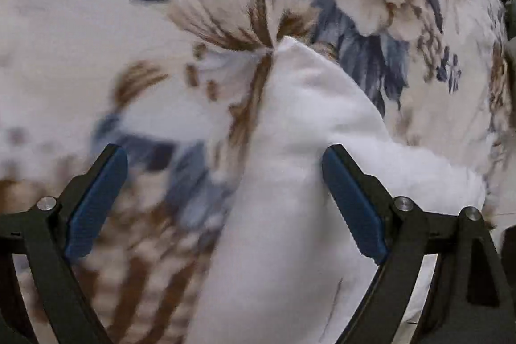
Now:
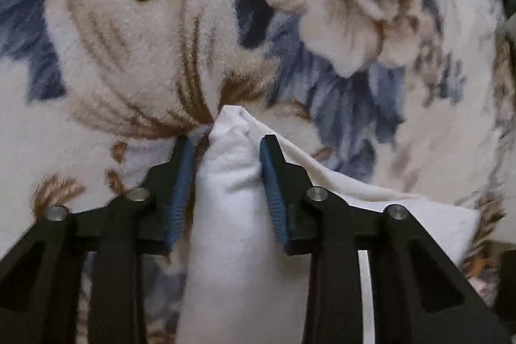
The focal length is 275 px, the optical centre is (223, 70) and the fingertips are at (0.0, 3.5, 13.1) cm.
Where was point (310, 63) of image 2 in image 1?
[340, 17]
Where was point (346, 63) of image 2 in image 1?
[364, 26]
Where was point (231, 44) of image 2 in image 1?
out of view
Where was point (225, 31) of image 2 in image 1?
out of view
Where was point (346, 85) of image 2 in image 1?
[364, 42]
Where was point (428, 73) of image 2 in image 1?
[428, 54]
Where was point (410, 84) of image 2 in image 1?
[413, 57]
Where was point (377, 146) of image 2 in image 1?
[385, 99]
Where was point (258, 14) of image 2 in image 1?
out of view
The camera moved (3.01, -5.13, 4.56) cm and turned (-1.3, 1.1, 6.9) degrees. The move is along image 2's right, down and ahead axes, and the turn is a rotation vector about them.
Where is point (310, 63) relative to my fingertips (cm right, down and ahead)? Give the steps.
In image 1: (340, 17)
Lens distortion: too large to triangulate
Estimated depth ≈ 15.3 cm
Right of the camera ≈ 5.0 cm
Down from the camera ≈ -0.4 cm
From the fingertips = (right, down, depth) - fingertips = (5.0, -0.4, 15.3) - (0.0, 3.5, 13.1) = (5.0, -3.9, 2.2) cm
Between the fingers? no
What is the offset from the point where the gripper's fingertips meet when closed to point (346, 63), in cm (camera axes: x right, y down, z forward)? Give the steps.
In image 1: (364, 26)
Lens distortion: too large to triangulate
Estimated depth ≈ 16.2 cm
Right of the camera ≈ 7.8 cm
Down from the camera ≈ -0.4 cm
From the fingertips = (right, down, depth) - fingertips = (7.8, -0.4, 16.2) - (0.0, 3.5, 13.1) = (7.8, -3.9, 3.1) cm
Between the fingers? no
